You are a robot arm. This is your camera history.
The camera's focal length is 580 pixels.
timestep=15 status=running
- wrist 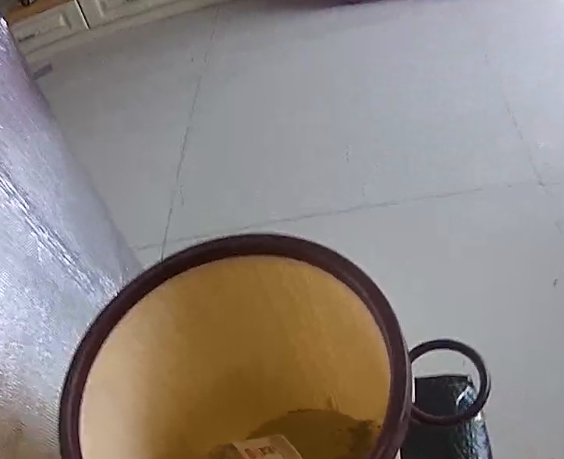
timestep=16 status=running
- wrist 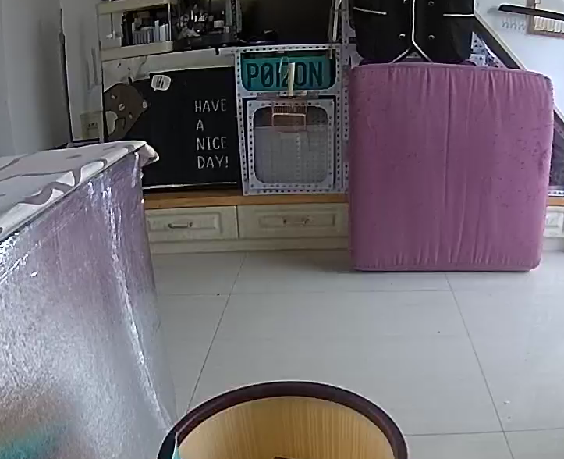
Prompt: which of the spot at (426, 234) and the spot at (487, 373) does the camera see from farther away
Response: the spot at (426, 234)

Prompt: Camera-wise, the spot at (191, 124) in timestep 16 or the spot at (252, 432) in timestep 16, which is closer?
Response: the spot at (252, 432) in timestep 16

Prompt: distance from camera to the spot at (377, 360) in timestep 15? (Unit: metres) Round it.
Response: approximately 0.40 m

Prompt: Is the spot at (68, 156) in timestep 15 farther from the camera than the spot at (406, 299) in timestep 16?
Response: no

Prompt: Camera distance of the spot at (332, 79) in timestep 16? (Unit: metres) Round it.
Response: approximately 2.16 m

